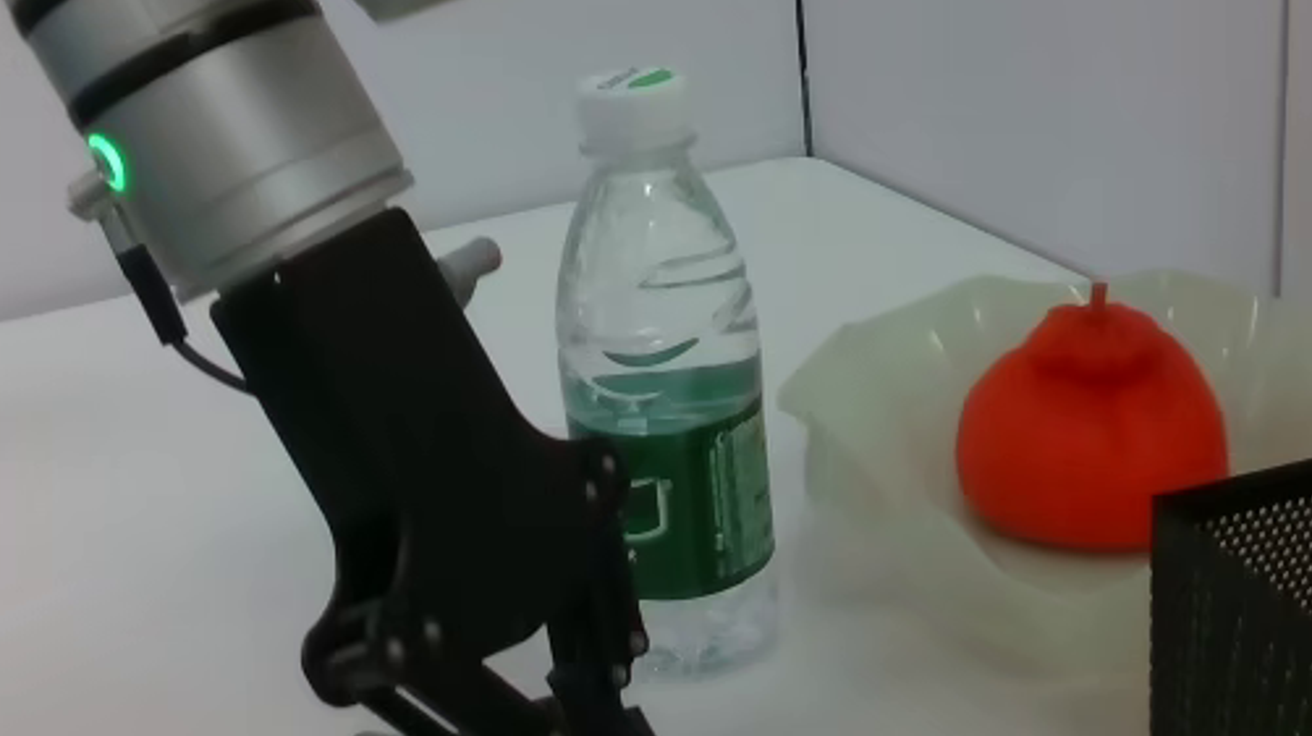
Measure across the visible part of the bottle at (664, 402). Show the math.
Actual size ≈ 17.9 cm
Edges: (628, 72), (695, 676)
Size in the image = sqrt((695 - 628)^2 + (676 - 72)^2) = 608 px
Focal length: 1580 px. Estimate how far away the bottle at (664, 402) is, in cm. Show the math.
Depth = focal length * actual size / size in the image = 1580 * 17.9 / 608 = 46.5 cm
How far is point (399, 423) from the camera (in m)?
0.327
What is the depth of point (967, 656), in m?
0.471
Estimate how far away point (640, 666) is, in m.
0.473
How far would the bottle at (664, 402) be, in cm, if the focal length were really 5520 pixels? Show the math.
Depth = focal length * actual size / size in the image = 5520 * 17.9 / 608 = 162.5 cm
